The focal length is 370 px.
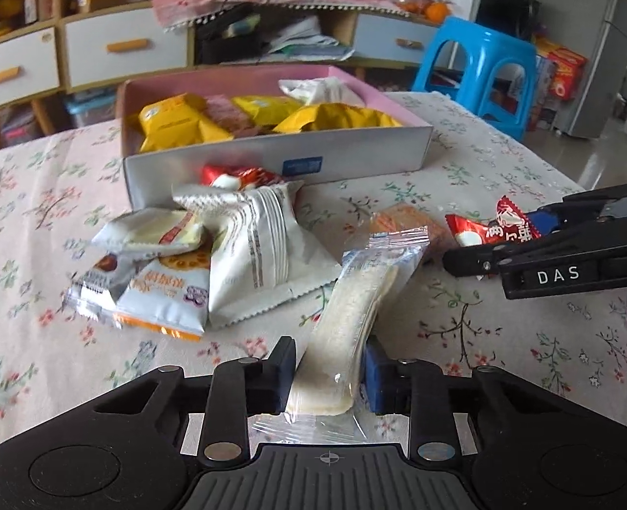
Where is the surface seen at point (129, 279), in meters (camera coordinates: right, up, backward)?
(-0.097, -0.013, -0.174)

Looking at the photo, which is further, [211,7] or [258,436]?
[211,7]

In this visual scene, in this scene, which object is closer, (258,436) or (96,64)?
(258,436)

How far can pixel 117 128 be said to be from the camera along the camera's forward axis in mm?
336

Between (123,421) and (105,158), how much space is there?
0.30 m

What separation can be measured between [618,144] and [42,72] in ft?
11.74

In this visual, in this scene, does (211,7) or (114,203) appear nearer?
(114,203)

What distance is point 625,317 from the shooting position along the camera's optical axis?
206 mm

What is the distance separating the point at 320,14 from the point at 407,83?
507 mm

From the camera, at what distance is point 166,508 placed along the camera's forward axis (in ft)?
0.14

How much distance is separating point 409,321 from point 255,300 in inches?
3.25

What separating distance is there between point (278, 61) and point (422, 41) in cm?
58.2

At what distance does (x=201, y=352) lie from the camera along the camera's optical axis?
0.17m

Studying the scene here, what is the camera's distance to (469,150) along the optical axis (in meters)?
0.39

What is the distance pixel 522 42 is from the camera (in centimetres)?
88.6

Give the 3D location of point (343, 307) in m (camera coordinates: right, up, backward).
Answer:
(0.012, -0.022, -0.149)

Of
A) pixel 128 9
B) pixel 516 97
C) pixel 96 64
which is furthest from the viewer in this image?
pixel 516 97

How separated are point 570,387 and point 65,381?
0.888 feet

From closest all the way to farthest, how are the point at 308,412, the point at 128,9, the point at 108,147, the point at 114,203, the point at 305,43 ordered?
the point at 308,412, the point at 114,203, the point at 108,147, the point at 128,9, the point at 305,43

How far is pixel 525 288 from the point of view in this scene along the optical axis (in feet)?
0.50

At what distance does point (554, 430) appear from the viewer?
5.7cm

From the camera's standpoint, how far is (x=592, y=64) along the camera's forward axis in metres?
1.31

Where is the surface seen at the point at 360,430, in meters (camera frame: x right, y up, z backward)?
(0.019, -0.075, -0.142)
